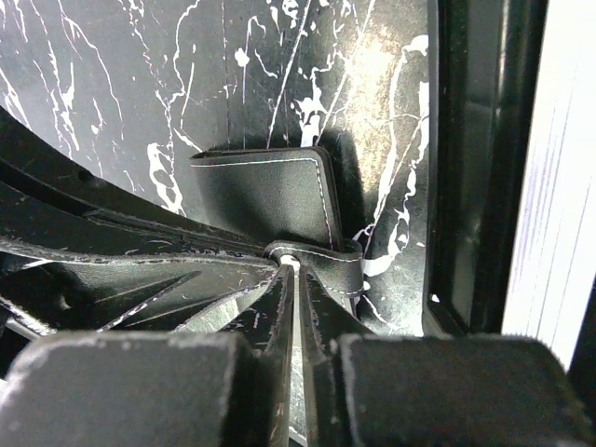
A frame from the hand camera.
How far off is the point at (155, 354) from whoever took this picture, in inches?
1.3 in
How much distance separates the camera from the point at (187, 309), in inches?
6.0 in
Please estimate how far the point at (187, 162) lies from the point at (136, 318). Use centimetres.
8.7 cm
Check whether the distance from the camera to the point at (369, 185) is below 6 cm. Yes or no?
No
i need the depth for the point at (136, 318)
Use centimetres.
14.7 cm
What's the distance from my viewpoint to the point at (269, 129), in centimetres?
15.5 cm
